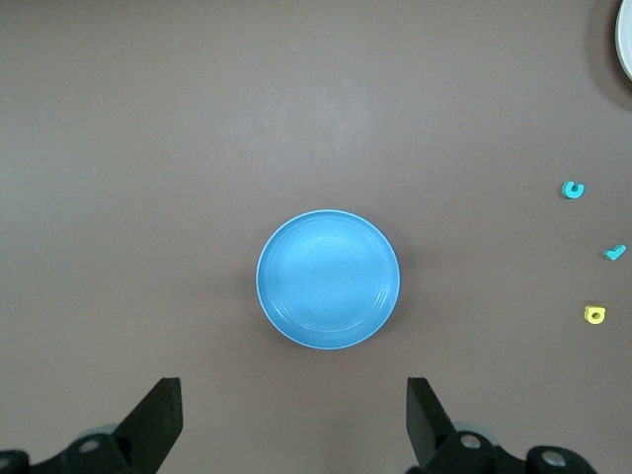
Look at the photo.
(1) Robot self-check: advance 20 cm in gripper direction; still short of the blue plate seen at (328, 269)? Yes or no?
Solution: yes
(2) Is the gripper pointing at the blue plate tightly enough, meaning within 4 cm? Yes or no?
Solution: yes
